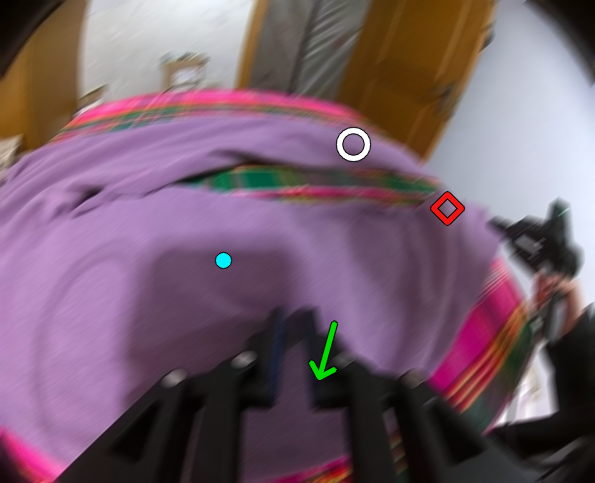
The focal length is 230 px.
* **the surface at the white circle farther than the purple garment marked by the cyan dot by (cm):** 19.9
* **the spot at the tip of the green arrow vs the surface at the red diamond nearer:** spot at the tip of the green arrow
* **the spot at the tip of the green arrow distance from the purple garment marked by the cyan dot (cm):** 9.4
